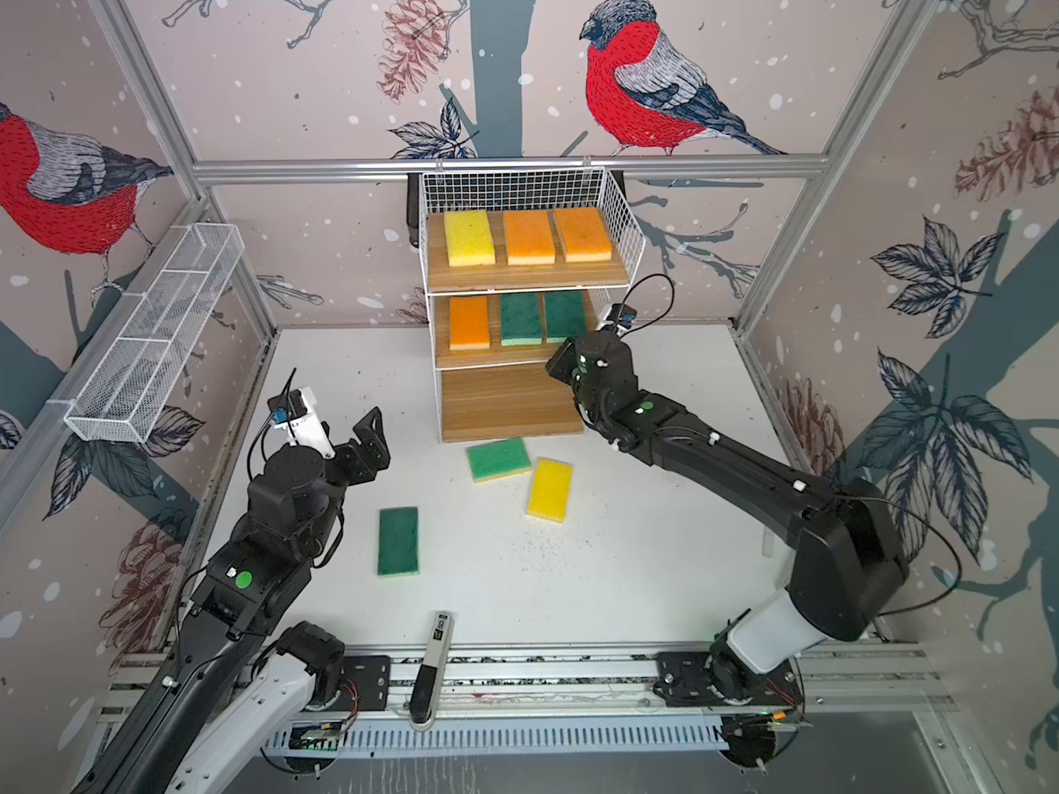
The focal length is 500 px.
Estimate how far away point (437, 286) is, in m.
0.715
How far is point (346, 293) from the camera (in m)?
1.215
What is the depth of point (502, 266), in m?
0.741
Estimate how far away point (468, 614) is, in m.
0.806
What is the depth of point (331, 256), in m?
1.123
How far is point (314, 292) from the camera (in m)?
1.209
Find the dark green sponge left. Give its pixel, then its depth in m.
(397, 529), 0.887 m
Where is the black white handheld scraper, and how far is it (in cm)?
(442, 625), 76.7 cm
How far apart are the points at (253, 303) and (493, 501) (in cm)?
73.4
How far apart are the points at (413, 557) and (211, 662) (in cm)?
44.0
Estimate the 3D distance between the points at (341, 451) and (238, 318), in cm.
73.2
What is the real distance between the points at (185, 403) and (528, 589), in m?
0.726
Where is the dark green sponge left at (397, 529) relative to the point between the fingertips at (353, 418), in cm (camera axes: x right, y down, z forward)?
3.0, 21.7, 19.4
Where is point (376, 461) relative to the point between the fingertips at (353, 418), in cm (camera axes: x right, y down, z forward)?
4.7, 4.6, -6.8
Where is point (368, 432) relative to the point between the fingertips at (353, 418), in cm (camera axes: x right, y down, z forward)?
4.1, 0.8, -8.7
